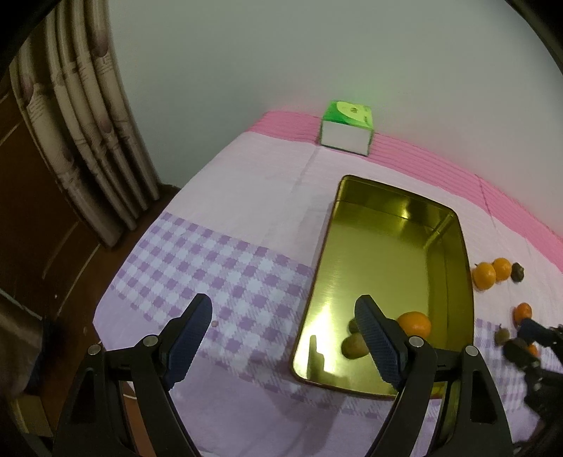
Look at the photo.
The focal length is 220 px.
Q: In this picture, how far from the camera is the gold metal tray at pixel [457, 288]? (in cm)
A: roughly 18.5 centimeters
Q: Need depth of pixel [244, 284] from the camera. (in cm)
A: roughly 22.1 centimeters
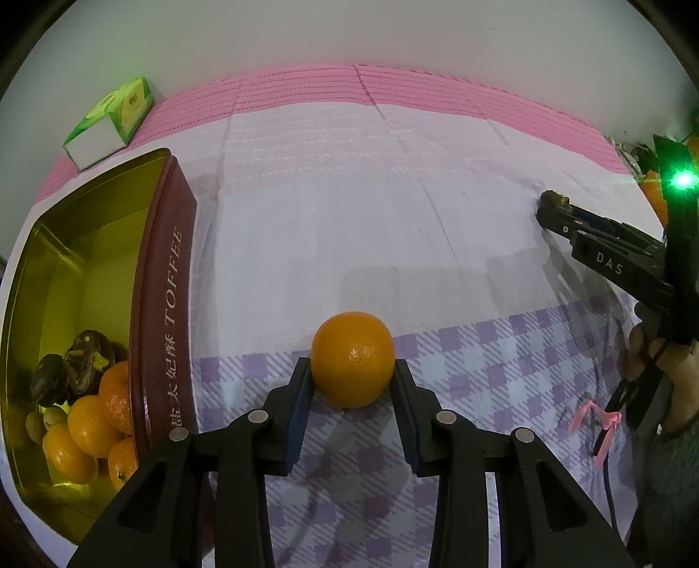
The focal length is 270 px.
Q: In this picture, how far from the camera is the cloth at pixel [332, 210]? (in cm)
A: roughly 16.5 centimeters
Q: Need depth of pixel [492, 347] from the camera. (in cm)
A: roughly 13.6 centimeters
